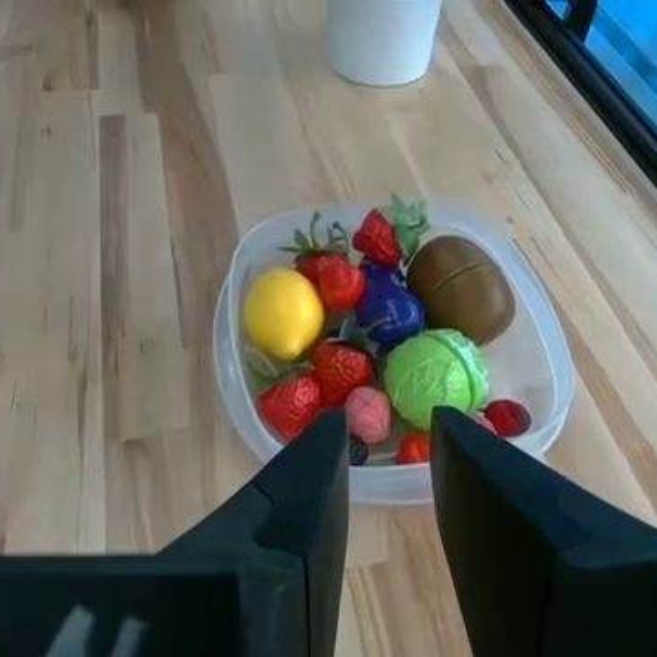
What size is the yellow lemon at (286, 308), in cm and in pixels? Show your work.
Physical size ≈ 4.3 cm
Edge pixels: (253, 342), (311, 284)
Size in the image = sqrt((311 - 253)^2 + (342 - 284)^2) = 82 px
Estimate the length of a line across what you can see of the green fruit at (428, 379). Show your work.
Physical size ≈ 5.0 cm
Edge pixels: (390, 395), (483, 358)
Size in the image = sqrt((483 - 390)^2 + (395 - 358)^2) = 100 px
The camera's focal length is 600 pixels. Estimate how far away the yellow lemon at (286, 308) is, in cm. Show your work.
Depth = focal length * physical size / size in the image = 600 * 4.3 / 82 = 31.5 cm
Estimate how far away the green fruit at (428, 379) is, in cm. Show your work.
Depth = focal length * physical size / size in the image = 600 * 5.0 / 100 = 30.0 cm
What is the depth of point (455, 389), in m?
0.29
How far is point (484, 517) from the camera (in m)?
0.08
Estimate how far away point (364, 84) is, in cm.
51.3
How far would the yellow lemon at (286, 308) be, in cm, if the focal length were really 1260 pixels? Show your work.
Depth = focal length * physical size / size in the image = 1260 * 4.3 / 82 = 66.1 cm
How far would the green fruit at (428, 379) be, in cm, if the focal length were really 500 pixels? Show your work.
Depth = focal length * physical size / size in the image = 500 * 5.0 / 100 = 25.0 cm
